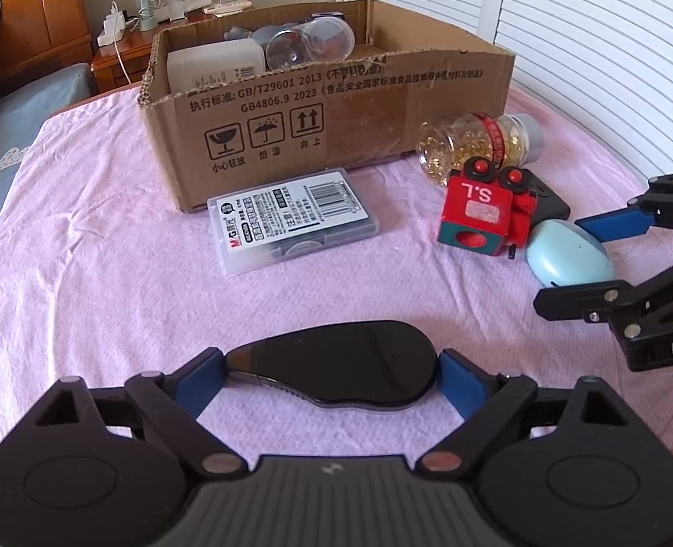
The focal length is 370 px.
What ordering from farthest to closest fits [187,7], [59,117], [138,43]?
[187,7] → [138,43] → [59,117]

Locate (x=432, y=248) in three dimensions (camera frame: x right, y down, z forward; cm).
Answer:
(5.3, -1.4, 20.3)

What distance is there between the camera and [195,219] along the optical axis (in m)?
0.215

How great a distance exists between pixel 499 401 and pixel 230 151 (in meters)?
0.182

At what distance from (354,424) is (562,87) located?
24.38 inches

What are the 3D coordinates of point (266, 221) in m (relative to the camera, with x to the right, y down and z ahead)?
(-0.038, -0.028, 0.199)

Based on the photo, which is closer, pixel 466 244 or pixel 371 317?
pixel 371 317

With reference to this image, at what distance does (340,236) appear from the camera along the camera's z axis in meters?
0.198

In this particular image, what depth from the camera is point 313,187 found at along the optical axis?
0.714ft

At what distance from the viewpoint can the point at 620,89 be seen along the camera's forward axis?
378 mm

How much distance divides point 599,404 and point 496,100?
0.781ft

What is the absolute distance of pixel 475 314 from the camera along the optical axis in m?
0.176

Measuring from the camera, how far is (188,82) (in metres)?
0.262

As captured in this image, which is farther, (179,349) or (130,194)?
(130,194)

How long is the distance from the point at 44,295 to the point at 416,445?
0.219 m

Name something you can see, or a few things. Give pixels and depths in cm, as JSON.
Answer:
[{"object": "black teardrop-shaped case", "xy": [336, 369], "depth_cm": 13.8}, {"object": "cardboard box", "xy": [326, 114], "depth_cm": 20.3}, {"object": "pale blue egg-shaped case", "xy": [569, 254], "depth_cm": 17.6}, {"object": "pink blanket", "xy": [101, 279], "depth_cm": 18.5}]

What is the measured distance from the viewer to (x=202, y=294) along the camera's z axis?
0.594ft

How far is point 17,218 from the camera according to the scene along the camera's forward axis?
0.218m
